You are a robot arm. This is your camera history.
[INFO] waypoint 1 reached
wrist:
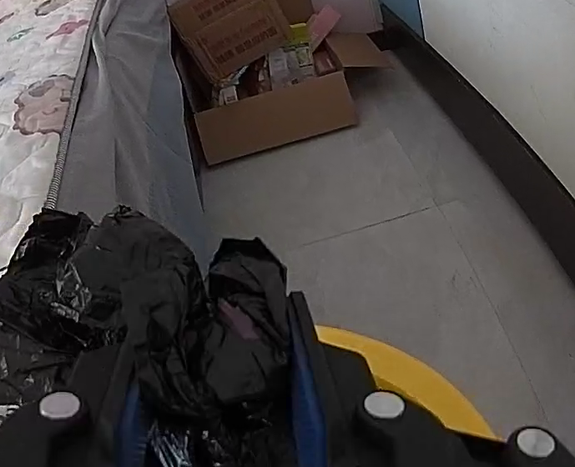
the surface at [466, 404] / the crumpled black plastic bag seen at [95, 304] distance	19.9cm
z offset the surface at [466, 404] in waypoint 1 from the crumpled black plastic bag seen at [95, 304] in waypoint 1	12.0cm
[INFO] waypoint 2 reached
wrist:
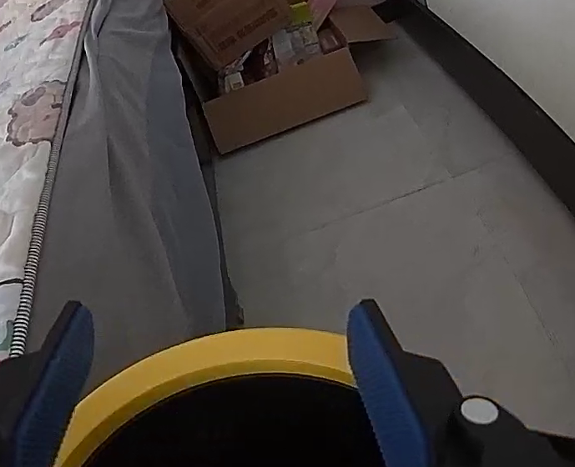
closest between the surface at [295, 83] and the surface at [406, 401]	The surface at [406, 401]
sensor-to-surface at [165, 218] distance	64.6cm
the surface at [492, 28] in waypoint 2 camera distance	87.3cm
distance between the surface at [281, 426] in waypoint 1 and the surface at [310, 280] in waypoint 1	95.0cm
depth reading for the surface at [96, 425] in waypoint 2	27.8cm
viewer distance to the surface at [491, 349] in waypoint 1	83.6cm
